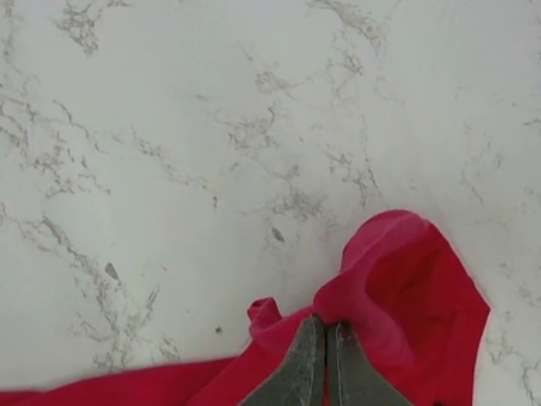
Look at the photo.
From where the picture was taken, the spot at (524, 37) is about 40.7 centimeters away.
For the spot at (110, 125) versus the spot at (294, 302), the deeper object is the spot at (110, 125).
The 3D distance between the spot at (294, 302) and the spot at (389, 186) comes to 10.9 centimeters.
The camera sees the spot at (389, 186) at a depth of 39.6 centimeters.
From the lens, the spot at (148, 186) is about 43.7 centimeters away.
